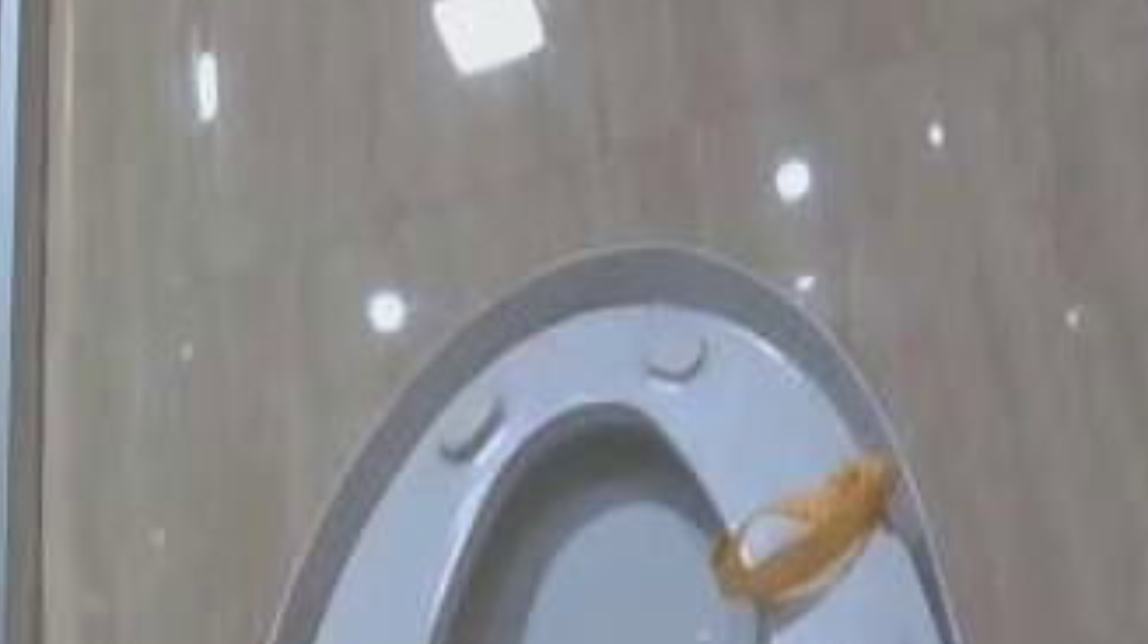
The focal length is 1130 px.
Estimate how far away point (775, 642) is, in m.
0.550
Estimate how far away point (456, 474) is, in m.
0.680
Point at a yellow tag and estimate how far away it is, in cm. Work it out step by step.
Position in the image: (848, 505)
Opposite edges: (719, 587), (891, 494)
Size in the image = √((891 - 719)² + (587 - 494)²) = 196 px
Physical size ≈ 9.2 cm
Depth = focal length · physical size / size in the image = 1130 · 9.2 / 196 = 53.0 cm
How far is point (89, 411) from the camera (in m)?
1.072
